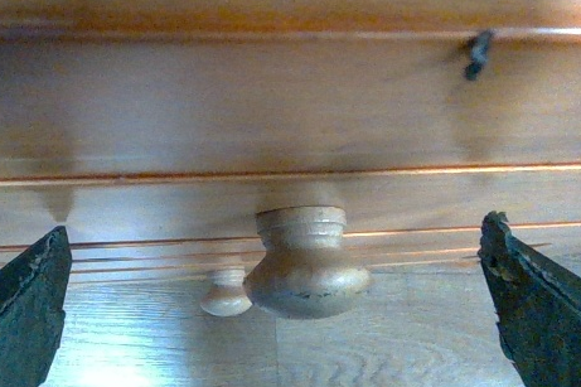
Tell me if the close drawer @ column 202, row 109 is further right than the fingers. No
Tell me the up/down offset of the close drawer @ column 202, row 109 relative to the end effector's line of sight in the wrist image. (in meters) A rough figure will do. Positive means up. 0.04
